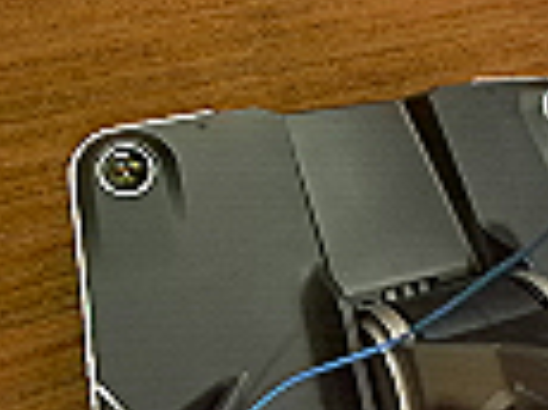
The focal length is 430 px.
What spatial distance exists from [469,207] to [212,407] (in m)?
0.468

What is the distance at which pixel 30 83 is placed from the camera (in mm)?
760

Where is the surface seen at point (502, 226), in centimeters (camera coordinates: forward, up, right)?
(49.2, -2.5, 27.0)

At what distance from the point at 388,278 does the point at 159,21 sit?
64.0 centimetres

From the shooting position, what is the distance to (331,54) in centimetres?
85.8

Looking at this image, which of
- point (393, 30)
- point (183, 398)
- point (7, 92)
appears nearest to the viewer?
point (183, 398)

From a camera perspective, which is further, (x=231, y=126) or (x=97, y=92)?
(x=97, y=92)

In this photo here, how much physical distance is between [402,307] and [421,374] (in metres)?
0.064

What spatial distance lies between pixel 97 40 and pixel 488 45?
0.743m

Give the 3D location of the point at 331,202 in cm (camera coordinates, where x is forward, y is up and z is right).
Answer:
(50.0, 0.3, 6.7)

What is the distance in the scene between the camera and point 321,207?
19.52 inches

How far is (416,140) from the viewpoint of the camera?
0.547 m

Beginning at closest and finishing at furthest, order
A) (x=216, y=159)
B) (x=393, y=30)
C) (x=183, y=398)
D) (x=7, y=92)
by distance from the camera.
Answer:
1. (x=183, y=398)
2. (x=216, y=159)
3. (x=7, y=92)
4. (x=393, y=30)

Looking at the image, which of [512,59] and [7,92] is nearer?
[7,92]

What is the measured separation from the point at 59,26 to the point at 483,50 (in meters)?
0.773

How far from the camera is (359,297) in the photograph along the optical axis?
456mm

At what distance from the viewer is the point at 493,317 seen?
336 mm

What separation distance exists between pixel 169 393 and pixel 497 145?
1.538 feet

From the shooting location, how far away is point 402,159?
53.4cm

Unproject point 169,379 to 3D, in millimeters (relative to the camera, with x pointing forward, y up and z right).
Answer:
(401, -160, -95)

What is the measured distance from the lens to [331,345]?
1.361 feet

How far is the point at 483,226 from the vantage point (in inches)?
19.25

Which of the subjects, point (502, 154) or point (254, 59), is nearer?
point (502, 154)
